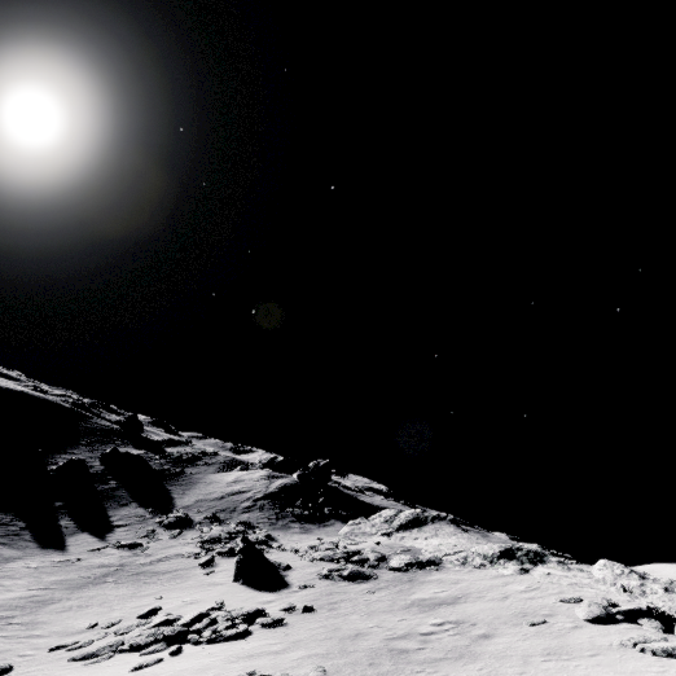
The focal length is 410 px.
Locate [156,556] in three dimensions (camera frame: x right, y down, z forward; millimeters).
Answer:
(-12817, 15777, 27614)

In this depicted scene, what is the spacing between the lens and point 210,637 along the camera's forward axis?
14.0 m

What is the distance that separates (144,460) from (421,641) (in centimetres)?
4419

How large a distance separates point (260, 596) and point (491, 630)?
11.1 meters

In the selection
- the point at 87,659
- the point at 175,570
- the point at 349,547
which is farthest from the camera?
the point at 349,547

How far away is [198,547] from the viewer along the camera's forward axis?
29.3m

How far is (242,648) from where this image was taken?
42.4 feet

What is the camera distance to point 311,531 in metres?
33.6

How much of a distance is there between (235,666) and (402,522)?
24.7 meters

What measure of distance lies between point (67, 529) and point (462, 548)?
30.6 metres

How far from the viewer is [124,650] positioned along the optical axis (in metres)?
14.0

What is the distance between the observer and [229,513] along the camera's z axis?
37.0m

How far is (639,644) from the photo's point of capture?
11.6 metres

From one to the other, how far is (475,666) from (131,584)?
20.9 metres

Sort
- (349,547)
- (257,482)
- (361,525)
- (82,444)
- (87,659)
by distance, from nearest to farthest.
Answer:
1. (87,659)
2. (349,547)
3. (361,525)
4. (257,482)
5. (82,444)

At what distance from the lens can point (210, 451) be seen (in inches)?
2228

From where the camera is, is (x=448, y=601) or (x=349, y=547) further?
(x=349, y=547)

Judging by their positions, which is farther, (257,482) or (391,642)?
(257,482)

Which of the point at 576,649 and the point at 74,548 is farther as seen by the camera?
the point at 74,548

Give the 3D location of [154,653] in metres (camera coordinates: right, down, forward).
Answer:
(-6.44, 11.26, 13.47)

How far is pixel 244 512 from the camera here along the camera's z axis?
37127 millimetres

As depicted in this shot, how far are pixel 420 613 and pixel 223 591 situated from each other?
35.3 ft

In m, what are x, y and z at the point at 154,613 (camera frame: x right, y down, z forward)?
(-8.63, 13.21, 18.22)
